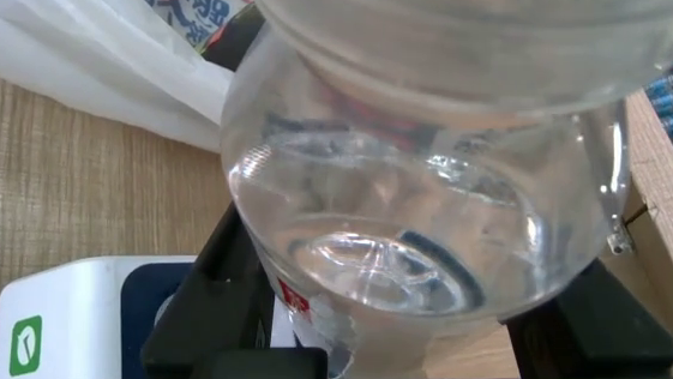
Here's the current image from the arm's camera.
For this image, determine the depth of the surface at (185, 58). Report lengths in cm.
That's 17.1 cm.

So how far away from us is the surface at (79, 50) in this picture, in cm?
About 16.0 cm.

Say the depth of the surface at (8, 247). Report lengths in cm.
16.3 cm from the camera.

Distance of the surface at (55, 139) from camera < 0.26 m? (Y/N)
Y.

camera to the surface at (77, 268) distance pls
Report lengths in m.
0.131 m from the camera.

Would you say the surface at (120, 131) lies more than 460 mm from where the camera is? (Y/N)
N.

